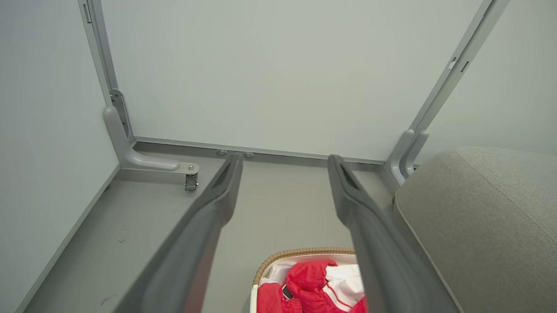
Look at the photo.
**Question:** which of the spot at (170, 131) and the spot at (97, 113) does the camera see from farther away
**Answer:** The spot at (170, 131).

**Question:** which of the spot at (465, 257) and the spot at (459, 145) does the camera see from farther away
**Answer:** The spot at (459, 145).

**Question:** which of the spot at (471, 178) and the spot at (162, 60) does the camera see from farther away
**Answer:** The spot at (162, 60).

**Question:** the depth at the spot at (70, 187)?
**Answer:** 41.6 cm.

